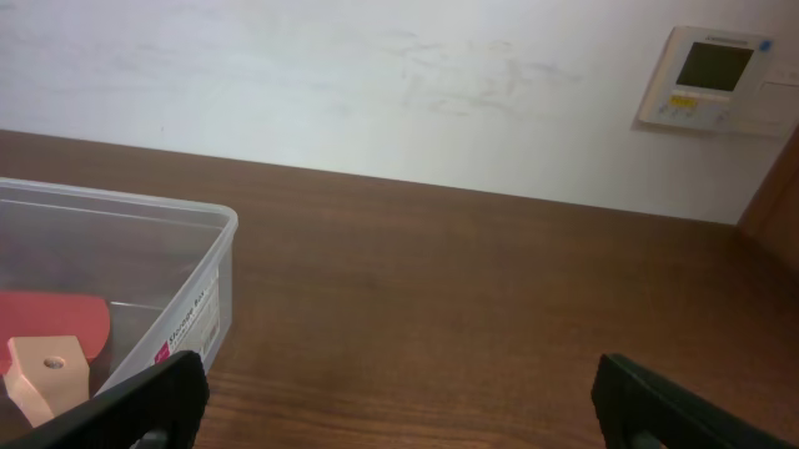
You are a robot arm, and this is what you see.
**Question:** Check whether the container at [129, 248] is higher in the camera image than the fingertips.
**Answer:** Yes.

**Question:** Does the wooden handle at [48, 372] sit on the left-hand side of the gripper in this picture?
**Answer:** Yes.

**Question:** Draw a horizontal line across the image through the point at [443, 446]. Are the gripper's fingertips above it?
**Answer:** Yes.

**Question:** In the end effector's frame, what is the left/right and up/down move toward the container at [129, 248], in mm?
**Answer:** Move the gripper 203 millimetres left and 72 millimetres down.

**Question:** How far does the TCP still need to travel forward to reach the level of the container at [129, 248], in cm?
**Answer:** About 19.5 centimetres.

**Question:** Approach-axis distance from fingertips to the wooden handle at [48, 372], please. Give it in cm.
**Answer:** The wooden handle at [48, 372]: 10.3 centimetres.

